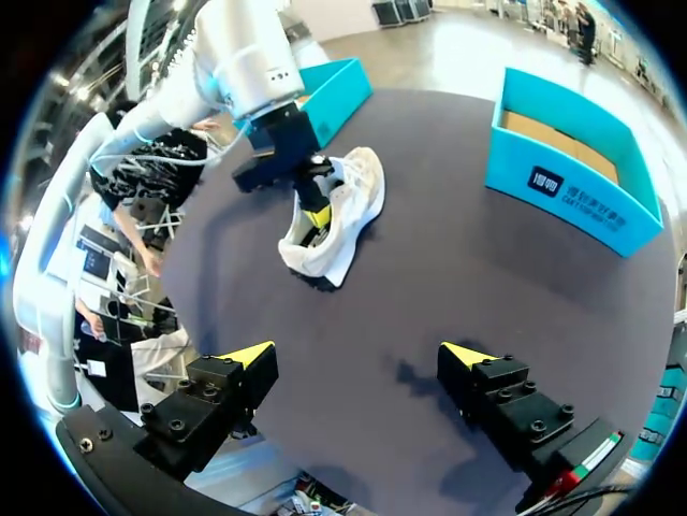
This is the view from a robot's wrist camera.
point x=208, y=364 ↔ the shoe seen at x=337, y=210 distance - 11 in
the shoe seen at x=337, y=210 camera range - 13 in
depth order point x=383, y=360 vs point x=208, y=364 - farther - Point x=383, y=360
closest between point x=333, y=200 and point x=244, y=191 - Point x=244, y=191
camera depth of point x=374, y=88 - 23 in
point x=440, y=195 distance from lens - 15 in
